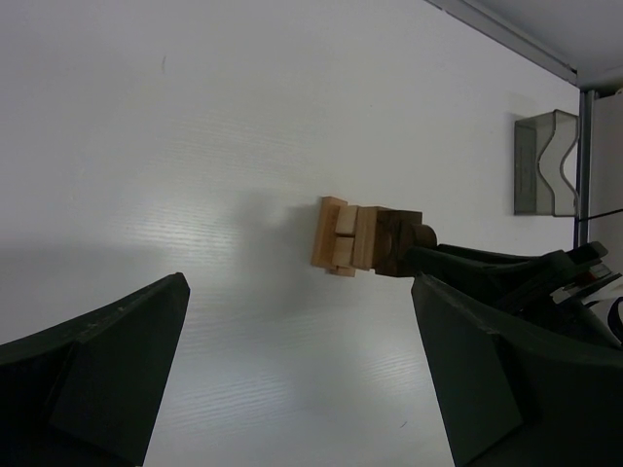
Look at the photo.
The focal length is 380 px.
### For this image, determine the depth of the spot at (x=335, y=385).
roughly 42.6cm

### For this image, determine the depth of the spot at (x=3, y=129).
roughly 26.4cm

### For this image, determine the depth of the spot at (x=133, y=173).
roughly 31.0cm

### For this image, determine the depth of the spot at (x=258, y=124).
roughly 36.9cm

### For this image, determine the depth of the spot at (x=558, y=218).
roughly 69.7cm

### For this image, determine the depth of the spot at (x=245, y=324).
roughly 36.6cm

